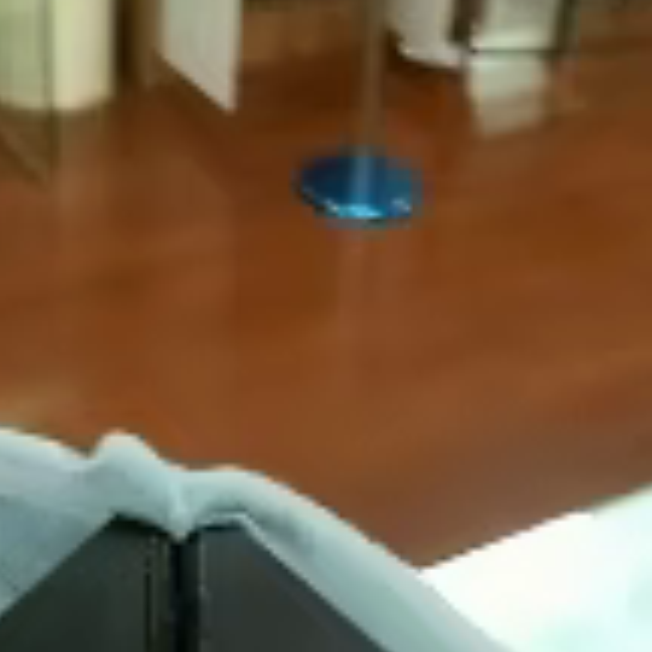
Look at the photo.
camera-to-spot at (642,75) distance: 2.30 m.
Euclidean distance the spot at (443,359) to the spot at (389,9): 0.68 m.
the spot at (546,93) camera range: 2.23 m.
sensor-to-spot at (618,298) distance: 1.81 m.
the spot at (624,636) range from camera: 0.99 m.
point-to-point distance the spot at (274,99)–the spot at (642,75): 0.60 m.
